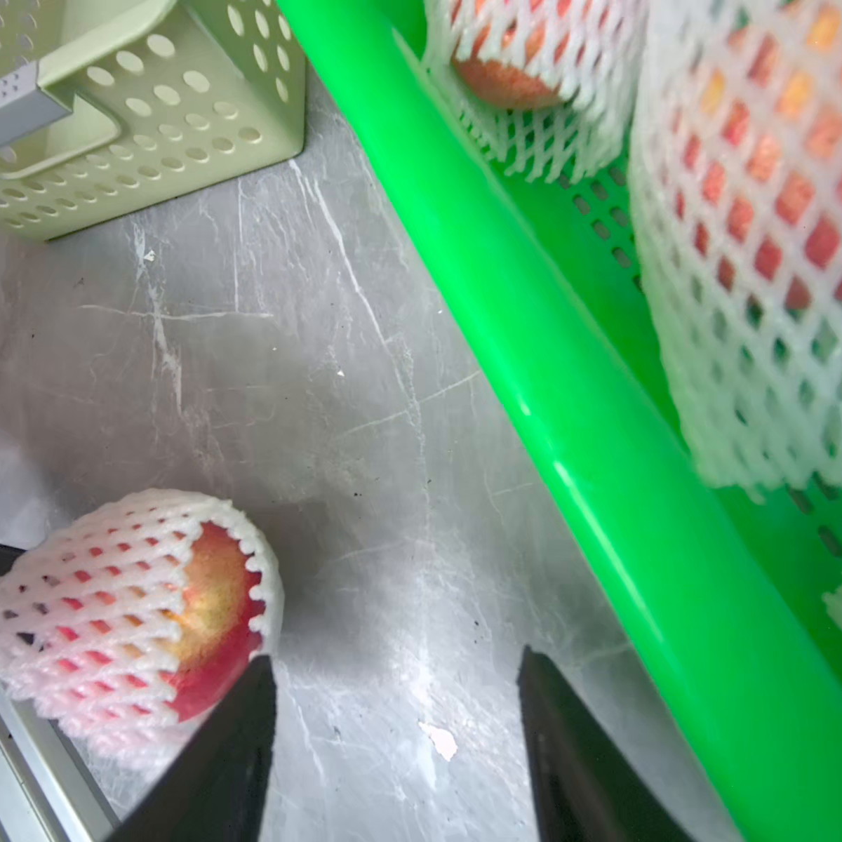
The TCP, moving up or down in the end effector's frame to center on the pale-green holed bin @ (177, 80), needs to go 4.4 inches up.
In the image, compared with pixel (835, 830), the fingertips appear higher.
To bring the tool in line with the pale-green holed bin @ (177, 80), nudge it left.
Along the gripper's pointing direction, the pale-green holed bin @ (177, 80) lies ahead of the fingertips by 5.6 inches.
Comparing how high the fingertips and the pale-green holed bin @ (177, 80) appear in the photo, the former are lower.
